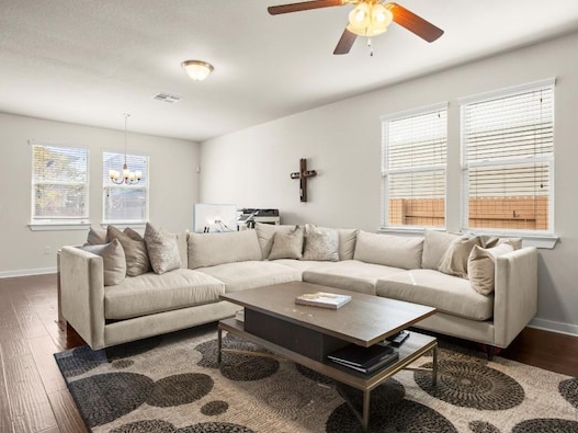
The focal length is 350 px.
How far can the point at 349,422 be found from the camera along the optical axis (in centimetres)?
177

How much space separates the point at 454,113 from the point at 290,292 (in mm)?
2657

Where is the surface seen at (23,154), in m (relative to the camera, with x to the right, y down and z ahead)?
(-4.28, -1.01, 5.96)

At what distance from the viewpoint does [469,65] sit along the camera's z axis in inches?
140

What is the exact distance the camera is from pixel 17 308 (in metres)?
4.02

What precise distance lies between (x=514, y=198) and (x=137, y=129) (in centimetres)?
631

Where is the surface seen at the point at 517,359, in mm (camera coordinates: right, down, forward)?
(1677, 1047, 2506)

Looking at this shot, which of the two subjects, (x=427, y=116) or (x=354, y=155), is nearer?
(x=427, y=116)

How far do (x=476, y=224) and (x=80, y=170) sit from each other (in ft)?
21.1

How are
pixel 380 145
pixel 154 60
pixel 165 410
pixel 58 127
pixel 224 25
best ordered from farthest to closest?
pixel 58 127 → pixel 380 145 → pixel 154 60 → pixel 224 25 → pixel 165 410

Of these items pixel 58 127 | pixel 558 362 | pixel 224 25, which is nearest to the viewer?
pixel 558 362

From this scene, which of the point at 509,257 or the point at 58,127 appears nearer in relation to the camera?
the point at 509,257

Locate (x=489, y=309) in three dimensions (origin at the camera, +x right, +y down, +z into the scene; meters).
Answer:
(1.45, 0.67, 2.47)

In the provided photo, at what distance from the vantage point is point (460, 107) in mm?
3634

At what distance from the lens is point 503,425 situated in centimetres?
172

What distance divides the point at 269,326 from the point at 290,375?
37cm

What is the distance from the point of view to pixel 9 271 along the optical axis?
19.3 ft

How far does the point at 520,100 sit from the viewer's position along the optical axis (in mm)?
3254

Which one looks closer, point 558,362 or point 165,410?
point 165,410

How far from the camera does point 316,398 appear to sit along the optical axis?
6.60 ft

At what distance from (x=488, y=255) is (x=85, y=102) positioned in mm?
5405

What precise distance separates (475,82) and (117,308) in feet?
12.6

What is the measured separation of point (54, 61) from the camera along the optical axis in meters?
3.74
